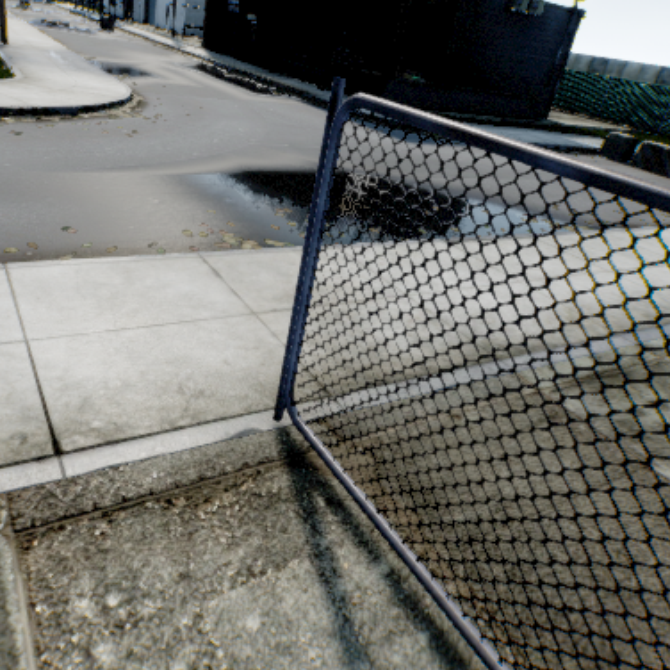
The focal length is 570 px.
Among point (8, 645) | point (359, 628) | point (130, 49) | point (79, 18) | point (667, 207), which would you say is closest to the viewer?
point (667, 207)

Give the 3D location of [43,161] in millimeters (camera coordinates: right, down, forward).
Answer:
(-4766, -2837, 8793)

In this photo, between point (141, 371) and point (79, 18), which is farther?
point (79, 18)

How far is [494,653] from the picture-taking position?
2581mm

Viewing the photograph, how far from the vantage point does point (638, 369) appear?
18.9 feet

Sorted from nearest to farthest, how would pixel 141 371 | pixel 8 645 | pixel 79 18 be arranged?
pixel 8 645
pixel 141 371
pixel 79 18

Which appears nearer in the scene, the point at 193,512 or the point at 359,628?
the point at 359,628

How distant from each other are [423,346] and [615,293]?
144 inches

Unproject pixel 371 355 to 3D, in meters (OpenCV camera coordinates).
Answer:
(0.29, 0.17, 4.97)

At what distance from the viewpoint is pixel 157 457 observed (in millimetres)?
3399

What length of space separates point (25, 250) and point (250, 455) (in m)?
4.01

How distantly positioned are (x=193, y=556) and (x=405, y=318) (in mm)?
3463

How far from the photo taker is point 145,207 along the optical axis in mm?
7754

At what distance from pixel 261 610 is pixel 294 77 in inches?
1097

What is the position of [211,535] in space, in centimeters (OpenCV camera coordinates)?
(-66, 105, 300)

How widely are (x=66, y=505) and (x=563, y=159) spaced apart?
9.28 feet

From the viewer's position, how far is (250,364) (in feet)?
14.7

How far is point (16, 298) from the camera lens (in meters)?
4.62

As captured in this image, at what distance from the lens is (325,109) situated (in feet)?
66.0

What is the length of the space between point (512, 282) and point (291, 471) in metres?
4.68

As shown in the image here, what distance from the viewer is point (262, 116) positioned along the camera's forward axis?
1641cm

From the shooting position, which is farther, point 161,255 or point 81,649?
point 161,255

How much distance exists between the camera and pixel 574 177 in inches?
76.0
